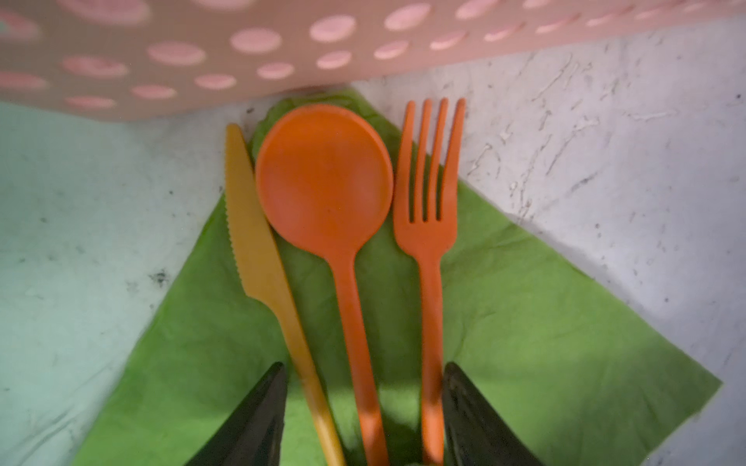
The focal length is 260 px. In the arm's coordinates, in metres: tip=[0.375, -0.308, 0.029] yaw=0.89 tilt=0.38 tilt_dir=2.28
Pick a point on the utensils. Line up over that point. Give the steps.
Utensils: at (350, 306)
Where the gripper would land: (364, 381)
Error right in the picture ≈ -0.004 m
Error up in the picture ≈ 0.026 m
Picture right, in the arm's axes = (cos(yaw), sin(yaw)) = (cos(0.89), sin(0.89)) = (0.629, 0.777)
Picture up, in the arm's axes = (-sin(yaw), cos(yaw)) = (-0.777, 0.629)
Move = error right · picture right + error up · picture up = -0.004 · (0.629, 0.777) + 0.026 · (-0.777, 0.629) = (-0.023, 0.013) m
Target = tip + move = (0.375, -0.308) + (-0.023, 0.013) = (0.352, -0.295) m
Length of the move = √((-0.023)² + 0.013²) = 0.026 m
Already lined up (within 0.02 m)? 0.026 ≥ 0.02, so no
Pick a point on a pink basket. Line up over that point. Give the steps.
Pink basket: at (202, 48)
Where the gripper would land: (364, 381)
Error right in the picture ≈ -0.032 m
Error up in the picture ≈ 0.085 m
Picture right, in the arm's axes = (cos(yaw), sin(yaw)) = (cos(0.89), sin(0.89)) = (0.629, 0.777)
Picture up, in the arm's axes = (-sin(yaw), cos(yaw)) = (-0.777, 0.629)
Move = error right · picture right + error up · picture up = -0.032 · (0.629, 0.777) + 0.085 · (-0.777, 0.629) = (-0.086, 0.029) m
Target = tip + move = (0.375, -0.308) + (-0.086, 0.029) = (0.289, -0.279) m
Length of the move = √((-0.086)² + 0.029²) = 0.091 m
Already lined up (within 0.02 m)? 0.091 ≥ 0.02, so no
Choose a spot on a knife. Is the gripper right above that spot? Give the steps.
Knife: at (259, 249)
Where the gripper would land: (364, 381)
Error right in the picture ≈ -0.035 m
Error up in the picture ≈ 0.045 m
Picture right, in the arm's axes = (cos(yaw), sin(yaw)) = (cos(0.89), sin(0.89)) = (0.629, 0.777)
Picture up, in the arm's axes = (-sin(yaw), cos(yaw)) = (-0.777, 0.629)
Move = error right · picture right + error up · picture up = -0.035 · (0.629, 0.777) + 0.045 · (-0.777, 0.629) = (-0.057, 0.001) m
Target = tip + move = (0.375, -0.308) + (-0.057, 0.001) = (0.318, -0.307) m
Length of the move = √((-0.057)² + 0.001²) = 0.057 m
Lined up (within 0.02 m)? 0.057 ≥ 0.02, so no
